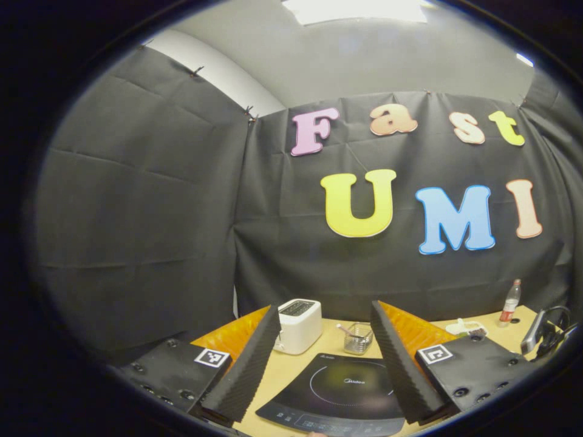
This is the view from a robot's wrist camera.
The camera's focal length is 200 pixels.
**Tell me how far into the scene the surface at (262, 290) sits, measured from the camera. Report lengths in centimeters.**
95.6

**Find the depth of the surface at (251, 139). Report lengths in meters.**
1.210

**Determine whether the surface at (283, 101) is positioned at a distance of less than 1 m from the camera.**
No.

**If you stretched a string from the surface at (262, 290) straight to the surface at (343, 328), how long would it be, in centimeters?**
55.7

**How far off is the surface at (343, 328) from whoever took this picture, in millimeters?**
497

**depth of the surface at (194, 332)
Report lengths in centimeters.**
67.1

